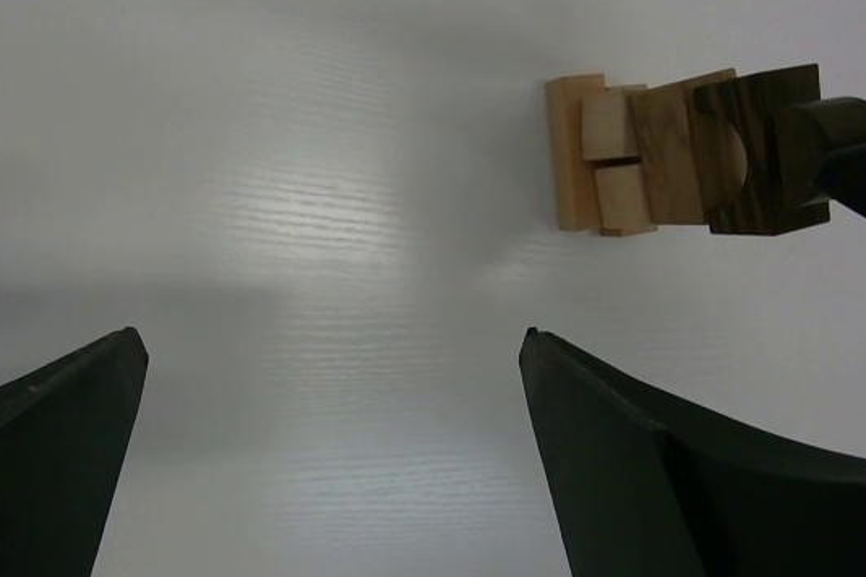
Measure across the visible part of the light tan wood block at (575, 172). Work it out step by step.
True span: about 7.4 cm
Opposite edges: (575, 76), (575, 229)
Apparent span = 229 - 76 = 153 px
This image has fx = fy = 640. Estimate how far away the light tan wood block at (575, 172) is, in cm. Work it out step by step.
Depth = focal length * true span / apparent span = 640 * 7.4 / 153 = 31.0 cm
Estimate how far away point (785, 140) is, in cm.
22.6
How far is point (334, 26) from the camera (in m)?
0.278
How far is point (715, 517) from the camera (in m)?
0.068
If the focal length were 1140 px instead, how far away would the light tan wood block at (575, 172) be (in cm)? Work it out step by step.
Depth = focal length * true span / apparent span = 1140 * 7.4 / 153 = 55.1 cm
